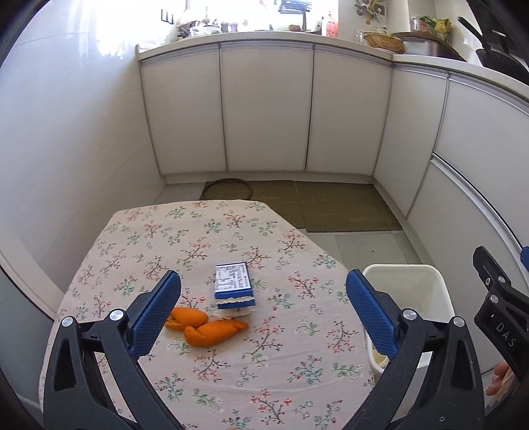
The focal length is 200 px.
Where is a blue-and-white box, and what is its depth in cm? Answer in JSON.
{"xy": [233, 281], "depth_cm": 31.0}
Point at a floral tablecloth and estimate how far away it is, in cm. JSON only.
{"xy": [205, 238], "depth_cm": 41.7}
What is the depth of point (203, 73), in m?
0.706
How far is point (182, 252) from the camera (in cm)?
38.4
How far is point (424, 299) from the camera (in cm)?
34.8
